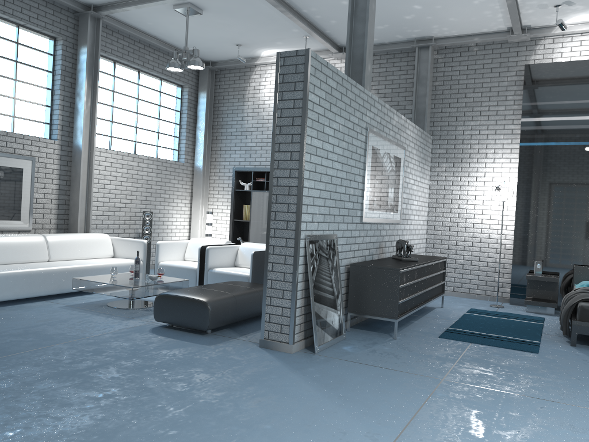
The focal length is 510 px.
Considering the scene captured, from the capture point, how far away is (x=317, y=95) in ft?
14.2

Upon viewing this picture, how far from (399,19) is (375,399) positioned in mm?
5765

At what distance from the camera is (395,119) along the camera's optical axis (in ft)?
20.8

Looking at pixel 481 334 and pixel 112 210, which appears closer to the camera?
pixel 481 334

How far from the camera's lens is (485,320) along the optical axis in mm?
6039

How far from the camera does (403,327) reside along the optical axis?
5.48 meters

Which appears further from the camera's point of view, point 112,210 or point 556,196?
point 112,210

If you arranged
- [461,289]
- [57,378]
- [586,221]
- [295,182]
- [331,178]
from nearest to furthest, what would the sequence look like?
[57,378]
[295,182]
[331,178]
[586,221]
[461,289]

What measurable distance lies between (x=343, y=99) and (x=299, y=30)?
3603 millimetres

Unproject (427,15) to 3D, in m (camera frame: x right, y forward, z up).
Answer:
(1.85, 7.09, 2.85)

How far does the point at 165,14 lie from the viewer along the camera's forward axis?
24.9ft

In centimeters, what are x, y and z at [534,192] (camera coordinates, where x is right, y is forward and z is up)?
(345, 732, 41)

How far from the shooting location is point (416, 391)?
3438 millimetres

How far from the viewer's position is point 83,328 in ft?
15.2

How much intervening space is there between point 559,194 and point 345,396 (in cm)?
540

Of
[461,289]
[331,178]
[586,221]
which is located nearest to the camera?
[331,178]

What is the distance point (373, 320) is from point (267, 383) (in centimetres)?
253

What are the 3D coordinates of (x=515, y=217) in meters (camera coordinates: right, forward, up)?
(3.22, 7.44, 0.05)

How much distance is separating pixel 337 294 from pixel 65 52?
5.54m

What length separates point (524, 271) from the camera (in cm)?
737

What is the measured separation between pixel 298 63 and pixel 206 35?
189 inches

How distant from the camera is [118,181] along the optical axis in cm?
842

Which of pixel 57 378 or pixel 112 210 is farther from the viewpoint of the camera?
pixel 112 210
